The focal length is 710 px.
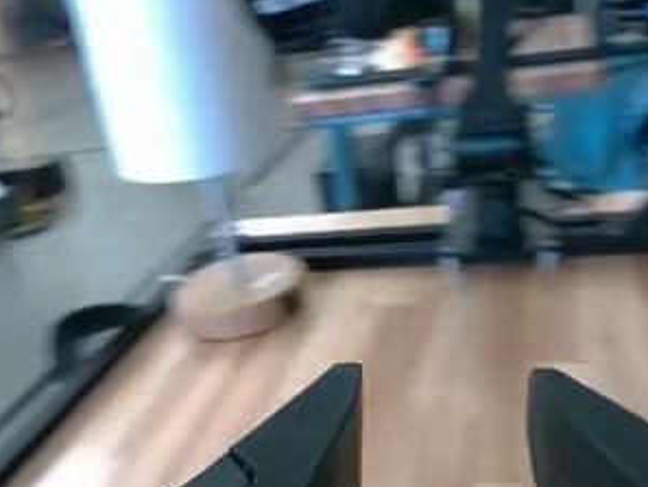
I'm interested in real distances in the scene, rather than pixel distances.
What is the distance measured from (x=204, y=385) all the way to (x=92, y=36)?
1.038 ft

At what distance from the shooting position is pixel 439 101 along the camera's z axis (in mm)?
1729

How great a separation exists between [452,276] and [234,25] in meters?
0.33

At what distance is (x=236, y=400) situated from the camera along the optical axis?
2.006 feet

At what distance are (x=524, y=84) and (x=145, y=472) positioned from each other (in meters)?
1.41

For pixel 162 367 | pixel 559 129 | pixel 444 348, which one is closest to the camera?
pixel 444 348

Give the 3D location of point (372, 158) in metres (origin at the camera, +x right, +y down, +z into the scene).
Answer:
(0.145, -0.248, 2.098)

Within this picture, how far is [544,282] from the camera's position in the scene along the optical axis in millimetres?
696

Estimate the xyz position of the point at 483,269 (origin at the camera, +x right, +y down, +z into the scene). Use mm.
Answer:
(173, 29, 756)

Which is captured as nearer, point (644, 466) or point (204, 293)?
point (644, 466)

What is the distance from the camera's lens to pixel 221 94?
2.076 feet

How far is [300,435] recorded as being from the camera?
3.13 inches

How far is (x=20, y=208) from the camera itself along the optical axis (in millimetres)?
4329

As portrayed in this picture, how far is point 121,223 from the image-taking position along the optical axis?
4.12 meters

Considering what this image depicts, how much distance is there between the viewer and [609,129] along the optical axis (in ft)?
6.19

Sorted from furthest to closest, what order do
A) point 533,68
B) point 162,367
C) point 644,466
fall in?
point 533,68, point 162,367, point 644,466

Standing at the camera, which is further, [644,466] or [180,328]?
[180,328]

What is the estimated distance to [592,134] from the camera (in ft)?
6.21

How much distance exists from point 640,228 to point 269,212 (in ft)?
9.66

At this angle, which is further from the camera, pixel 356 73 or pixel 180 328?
pixel 356 73

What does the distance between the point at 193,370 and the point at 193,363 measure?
0.01 m

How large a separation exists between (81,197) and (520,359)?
4.53 meters

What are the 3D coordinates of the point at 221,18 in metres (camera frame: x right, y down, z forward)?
(-0.084, -0.188, 0.614)
